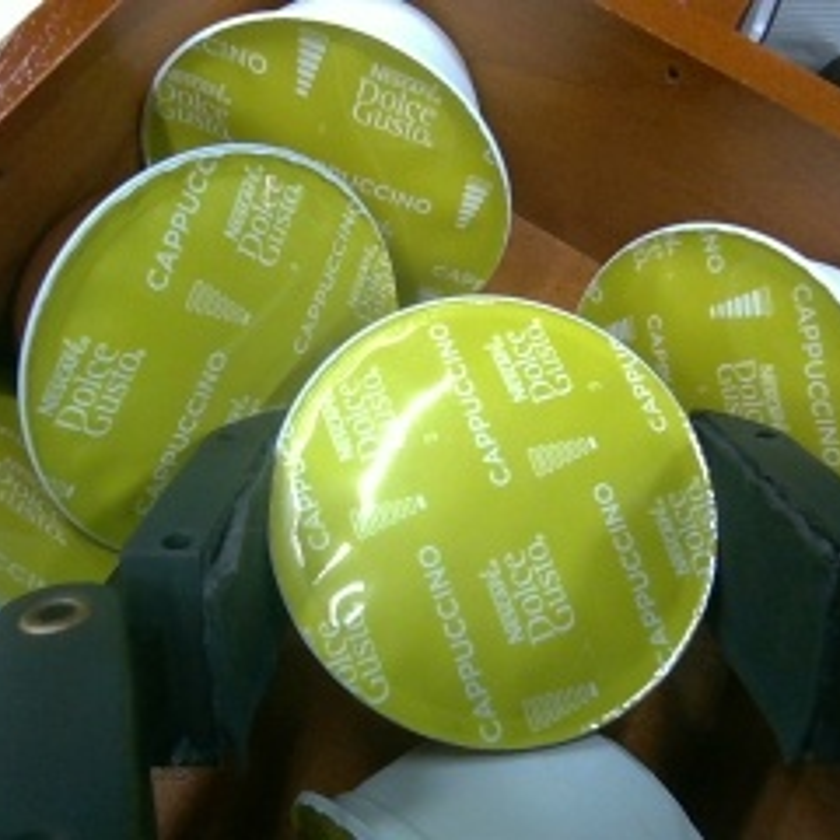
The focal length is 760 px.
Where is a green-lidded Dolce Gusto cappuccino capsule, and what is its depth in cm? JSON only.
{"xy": [778, 341], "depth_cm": 9.2}
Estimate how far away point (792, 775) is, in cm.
9.4
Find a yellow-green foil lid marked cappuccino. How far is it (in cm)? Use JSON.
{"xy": [495, 502], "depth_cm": 7.7}
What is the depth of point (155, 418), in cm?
8.6
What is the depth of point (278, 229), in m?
0.092
